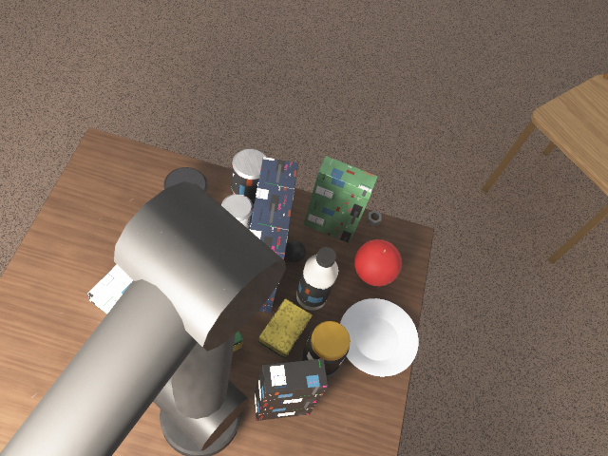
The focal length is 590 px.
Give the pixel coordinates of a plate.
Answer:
(380, 337)

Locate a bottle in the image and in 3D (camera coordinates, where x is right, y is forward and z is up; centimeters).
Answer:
[317,279], at (2.2, 95.3, -8.3)

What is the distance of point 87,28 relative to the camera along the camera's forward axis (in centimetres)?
256.7

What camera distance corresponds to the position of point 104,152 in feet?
3.789

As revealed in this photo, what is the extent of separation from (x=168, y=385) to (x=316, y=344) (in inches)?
9.20

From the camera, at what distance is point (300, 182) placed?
7.616 ft

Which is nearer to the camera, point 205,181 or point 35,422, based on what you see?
point 35,422

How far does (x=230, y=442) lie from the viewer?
0.912 meters

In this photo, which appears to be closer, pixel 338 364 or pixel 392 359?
pixel 338 364

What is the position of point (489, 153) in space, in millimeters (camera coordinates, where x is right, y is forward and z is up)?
(792, 2536, 318)

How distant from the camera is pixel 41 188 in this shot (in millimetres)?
2148

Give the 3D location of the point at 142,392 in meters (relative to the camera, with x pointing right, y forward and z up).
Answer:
(-0.123, 0.452, -0.125)

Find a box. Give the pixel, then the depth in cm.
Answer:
[289, 389], 80.3 cm

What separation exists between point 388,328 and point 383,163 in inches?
57.26

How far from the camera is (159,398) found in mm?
808

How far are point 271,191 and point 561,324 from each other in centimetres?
166.6

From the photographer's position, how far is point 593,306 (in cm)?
222.8

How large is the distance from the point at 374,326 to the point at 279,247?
29.4 cm

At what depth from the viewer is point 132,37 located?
8.459 ft

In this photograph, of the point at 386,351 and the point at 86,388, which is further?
the point at 386,351
